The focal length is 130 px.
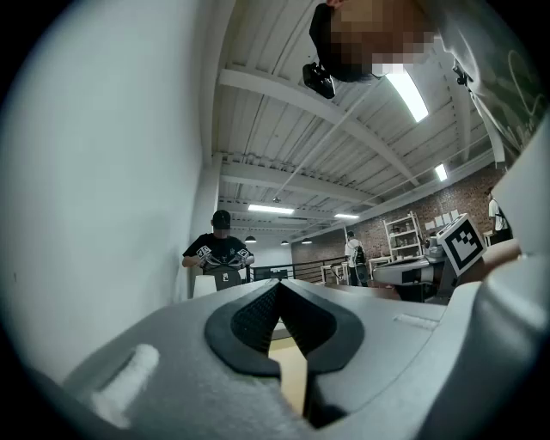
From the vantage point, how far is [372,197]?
3657 mm

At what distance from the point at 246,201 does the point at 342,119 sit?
3216mm

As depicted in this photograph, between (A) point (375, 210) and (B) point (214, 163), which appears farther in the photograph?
(A) point (375, 210)

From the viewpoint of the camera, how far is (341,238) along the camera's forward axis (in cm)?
469.1

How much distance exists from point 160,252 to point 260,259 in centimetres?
439.8

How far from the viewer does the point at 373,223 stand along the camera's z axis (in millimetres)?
4170

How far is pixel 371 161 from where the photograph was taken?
7.476 ft

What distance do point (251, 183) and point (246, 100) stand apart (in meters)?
1.378

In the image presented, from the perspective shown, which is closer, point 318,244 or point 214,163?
point 214,163

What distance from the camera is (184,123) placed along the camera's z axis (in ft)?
2.377

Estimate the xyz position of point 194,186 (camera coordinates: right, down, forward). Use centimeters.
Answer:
(-98.5, -38.5, 140.3)

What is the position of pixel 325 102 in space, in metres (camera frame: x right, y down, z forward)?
(0.532, -1.252, 1.071)

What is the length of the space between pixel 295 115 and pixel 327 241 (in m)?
4.531

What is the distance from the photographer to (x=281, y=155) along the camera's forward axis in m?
2.173

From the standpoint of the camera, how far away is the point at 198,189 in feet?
5.171

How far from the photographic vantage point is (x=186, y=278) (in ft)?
3.679

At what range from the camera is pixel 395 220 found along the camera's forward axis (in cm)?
336.5

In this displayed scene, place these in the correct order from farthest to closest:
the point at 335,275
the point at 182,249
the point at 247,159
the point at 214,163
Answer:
the point at 335,275 → the point at 247,159 → the point at 214,163 → the point at 182,249

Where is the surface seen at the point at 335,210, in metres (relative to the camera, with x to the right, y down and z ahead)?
(2.314, -0.330, 4.765)

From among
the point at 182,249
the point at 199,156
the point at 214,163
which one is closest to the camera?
the point at 182,249

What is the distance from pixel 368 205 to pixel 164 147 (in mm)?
5455

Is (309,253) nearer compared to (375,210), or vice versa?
(375,210)

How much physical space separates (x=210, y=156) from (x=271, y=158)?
1093mm
